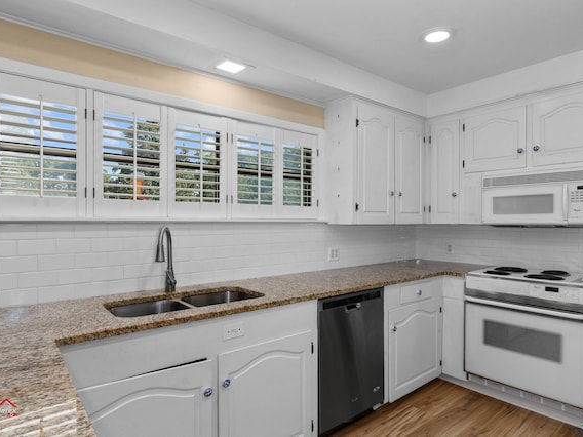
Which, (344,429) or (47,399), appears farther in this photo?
(344,429)

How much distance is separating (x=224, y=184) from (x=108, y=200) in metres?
0.72

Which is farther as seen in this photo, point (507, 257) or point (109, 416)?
point (507, 257)

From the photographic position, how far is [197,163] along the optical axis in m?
2.42

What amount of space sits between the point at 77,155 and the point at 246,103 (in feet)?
3.77

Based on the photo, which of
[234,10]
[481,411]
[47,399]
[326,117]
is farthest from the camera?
[326,117]

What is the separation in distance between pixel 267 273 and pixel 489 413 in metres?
1.80

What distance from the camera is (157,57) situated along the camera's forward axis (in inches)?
87.8

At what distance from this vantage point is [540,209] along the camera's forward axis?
9.22 feet

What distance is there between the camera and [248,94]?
8.75 ft

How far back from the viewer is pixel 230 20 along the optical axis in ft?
7.19

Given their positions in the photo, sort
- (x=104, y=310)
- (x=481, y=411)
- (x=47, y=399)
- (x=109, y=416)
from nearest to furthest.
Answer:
(x=47, y=399), (x=109, y=416), (x=104, y=310), (x=481, y=411)

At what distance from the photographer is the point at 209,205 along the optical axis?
8.12ft

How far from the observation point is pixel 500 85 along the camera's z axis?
3.10 metres

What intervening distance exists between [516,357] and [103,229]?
111 inches

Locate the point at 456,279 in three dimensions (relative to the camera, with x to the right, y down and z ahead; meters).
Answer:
(1.32, 0.49, 3.04)

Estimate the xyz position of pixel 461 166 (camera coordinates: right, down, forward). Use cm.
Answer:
(150, -46, 337)

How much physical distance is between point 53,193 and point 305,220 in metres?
1.71

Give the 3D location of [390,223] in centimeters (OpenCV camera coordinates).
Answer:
(85, 4, 328)

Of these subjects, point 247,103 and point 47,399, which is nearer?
point 47,399

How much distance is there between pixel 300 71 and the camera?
2547 mm

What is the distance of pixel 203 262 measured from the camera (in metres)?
2.47

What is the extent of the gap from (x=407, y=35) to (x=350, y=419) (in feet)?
8.07
